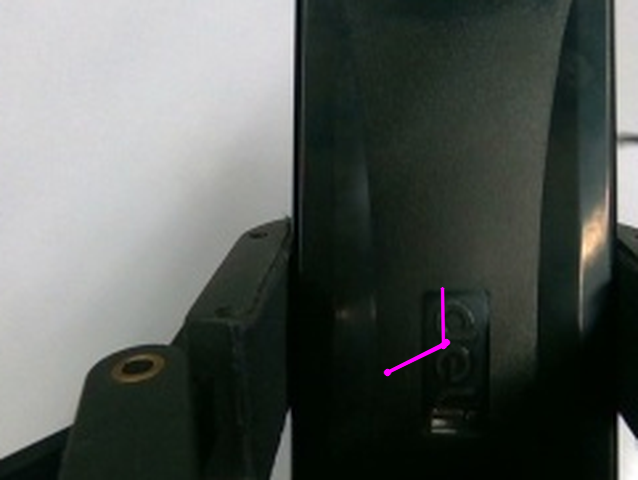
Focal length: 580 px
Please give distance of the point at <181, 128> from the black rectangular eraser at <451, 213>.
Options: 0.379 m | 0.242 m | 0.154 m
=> 0.154 m
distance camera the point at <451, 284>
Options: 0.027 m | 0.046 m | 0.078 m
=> 0.078 m
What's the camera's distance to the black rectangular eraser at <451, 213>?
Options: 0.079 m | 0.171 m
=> 0.079 m
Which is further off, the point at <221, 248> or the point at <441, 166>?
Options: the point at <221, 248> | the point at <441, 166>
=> the point at <221, 248>
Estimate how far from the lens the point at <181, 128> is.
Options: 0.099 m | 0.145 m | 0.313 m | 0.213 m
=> 0.213 m
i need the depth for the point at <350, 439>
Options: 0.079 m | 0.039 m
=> 0.079 m
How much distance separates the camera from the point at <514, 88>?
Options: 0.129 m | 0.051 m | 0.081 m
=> 0.081 m
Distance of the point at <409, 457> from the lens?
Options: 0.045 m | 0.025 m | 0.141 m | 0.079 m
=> 0.079 m
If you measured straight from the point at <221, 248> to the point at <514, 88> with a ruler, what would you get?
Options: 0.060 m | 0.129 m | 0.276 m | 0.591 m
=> 0.129 m
